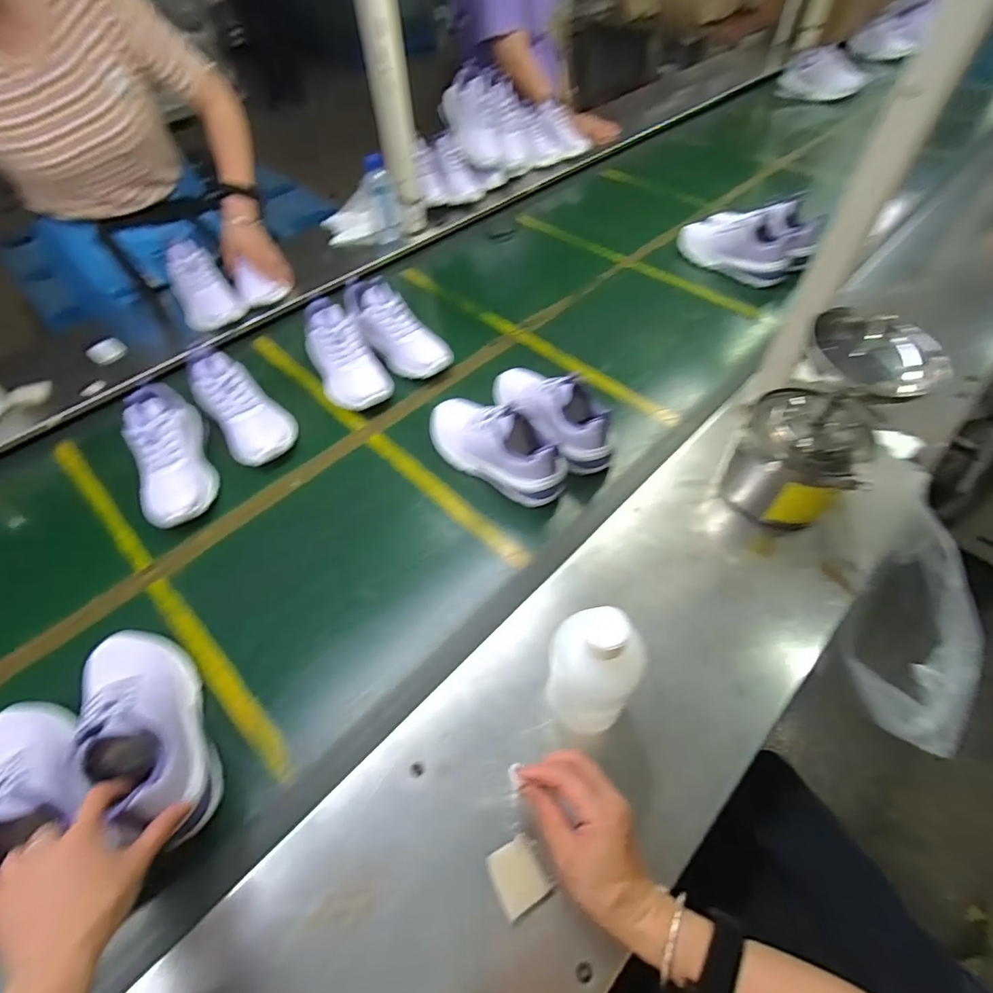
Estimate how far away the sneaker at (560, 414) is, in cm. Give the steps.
Opposite edges: (502, 372), (607, 467)
Actual span across the view ≈ 20.8 cm
Span in the image = sqrt((607 - 502)^2 + (467 - 372)^2) = 142 px
Focal length ≈ 490 px
Distance = focal length * actual span / span in the image = 490 * 20.8 / 142 = 71.8 cm
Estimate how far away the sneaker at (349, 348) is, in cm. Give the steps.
Opposite edges: (308, 306), (373, 407)
Actual span across the view ≈ 20.0 cm
Span in the image = sqrt((373 - 308)^2 + (407 - 306)^2) = 120 px
Distance = focal length * actual span / span in the image = 490 * 20.0 / 120 = 81.7 cm
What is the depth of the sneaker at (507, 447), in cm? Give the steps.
Opposite edges: (432, 410), (565, 484)
Actual span across the view ≈ 21.4 cm
Span in the image = sqrt((565 - 432)^2 + (484 - 410)^2) = 152 px
Distance = focal length * actual span / span in the image = 490 * 21.4 / 152 = 69.0 cm
